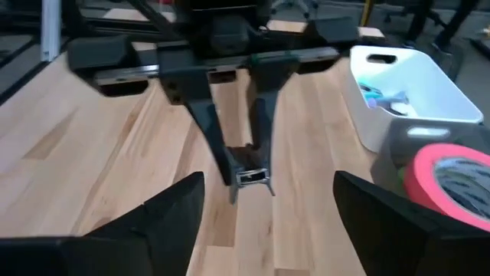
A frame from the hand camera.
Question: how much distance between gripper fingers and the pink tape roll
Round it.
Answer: About 22 centimetres from the pink tape roll.

